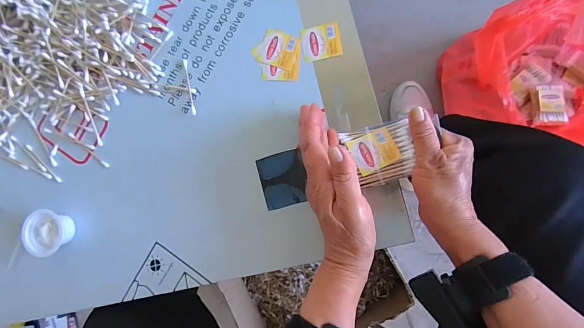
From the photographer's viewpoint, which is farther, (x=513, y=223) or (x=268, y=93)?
(x=268, y=93)

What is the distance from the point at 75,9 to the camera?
0.406 meters

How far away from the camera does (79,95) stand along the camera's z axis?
0.399m

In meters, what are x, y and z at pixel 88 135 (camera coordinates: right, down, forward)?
(-0.258, -0.037, 0.407)

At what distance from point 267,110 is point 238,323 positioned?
52.6cm

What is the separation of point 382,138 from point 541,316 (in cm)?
18.8

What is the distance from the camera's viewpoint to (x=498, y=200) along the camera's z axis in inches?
12.16

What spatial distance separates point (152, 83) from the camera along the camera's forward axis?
1.284 ft

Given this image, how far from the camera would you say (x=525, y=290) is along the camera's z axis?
246mm

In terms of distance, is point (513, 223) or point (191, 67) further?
point (191, 67)

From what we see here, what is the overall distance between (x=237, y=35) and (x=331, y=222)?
25.3 cm

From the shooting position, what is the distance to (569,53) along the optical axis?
56.8 centimetres

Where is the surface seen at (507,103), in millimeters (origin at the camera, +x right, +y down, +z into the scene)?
(345, -97, 502)

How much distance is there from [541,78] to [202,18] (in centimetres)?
61.6

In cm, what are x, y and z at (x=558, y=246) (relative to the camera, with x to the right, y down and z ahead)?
(22.5, 6.9, 26.8)

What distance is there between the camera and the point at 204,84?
0.384 metres

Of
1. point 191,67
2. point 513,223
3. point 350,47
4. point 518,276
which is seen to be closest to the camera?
point 518,276

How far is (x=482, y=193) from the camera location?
32.1cm

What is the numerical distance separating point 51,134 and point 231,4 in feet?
0.927

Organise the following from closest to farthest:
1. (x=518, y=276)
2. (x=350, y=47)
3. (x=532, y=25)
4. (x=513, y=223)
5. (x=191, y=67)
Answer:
(x=518, y=276)
(x=513, y=223)
(x=350, y=47)
(x=191, y=67)
(x=532, y=25)

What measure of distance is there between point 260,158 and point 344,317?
0.607ft

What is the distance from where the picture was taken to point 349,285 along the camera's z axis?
271 mm
